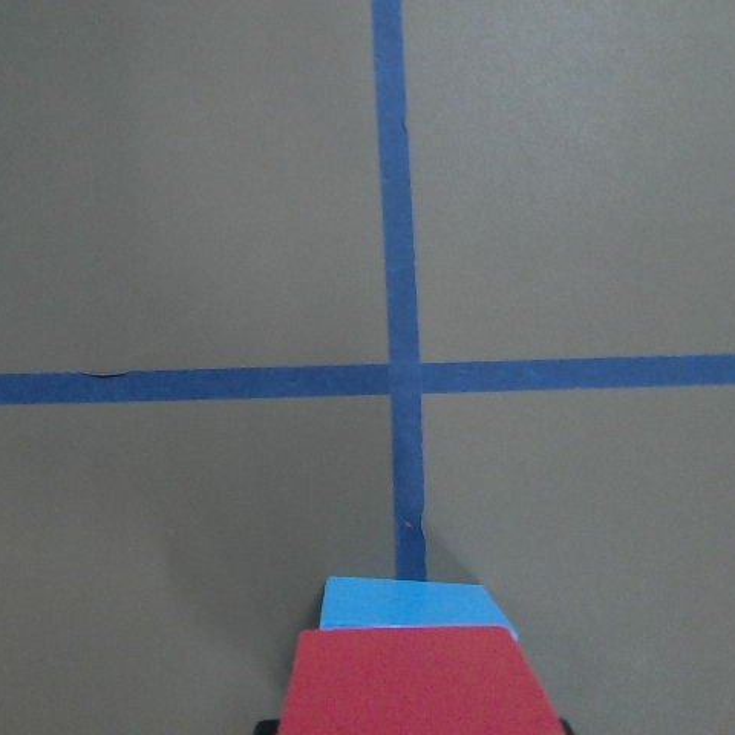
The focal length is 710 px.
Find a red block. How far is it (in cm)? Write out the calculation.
Position in the image: (421, 680)
Edges: (291, 680), (536, 680)
Span in pixels = 536 − 291 = 245 px
True span ≈ 4.8 cm
Depth = focal length × true span ÷ span in pixels = 710 × 4.8 ÷ 245 = 13.9 cm
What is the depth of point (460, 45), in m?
0.237
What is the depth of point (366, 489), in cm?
23.0
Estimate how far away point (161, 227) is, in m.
0.233
